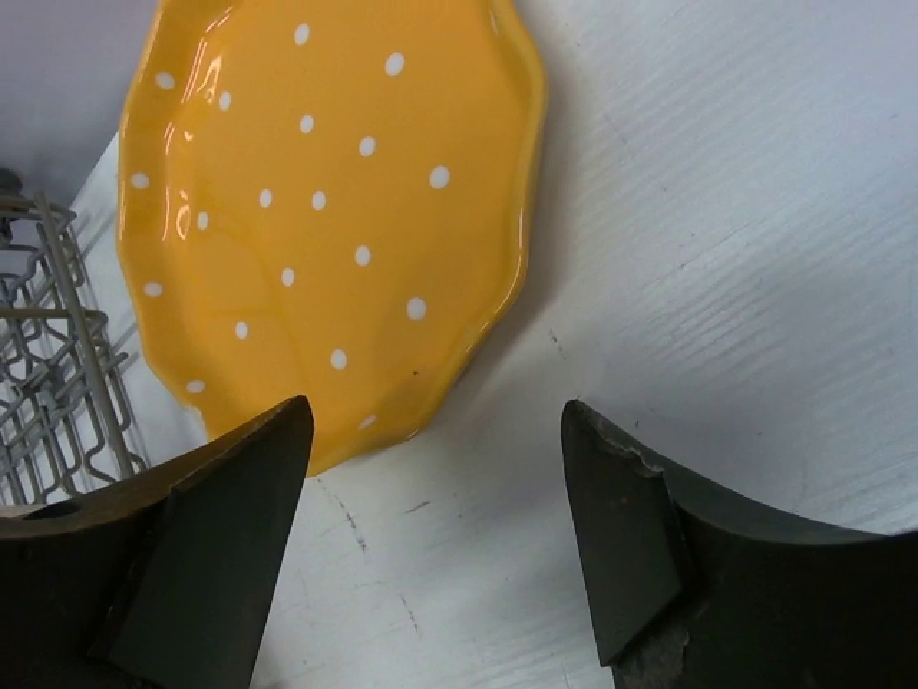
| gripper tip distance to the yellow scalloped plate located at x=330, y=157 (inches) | 4.0 |
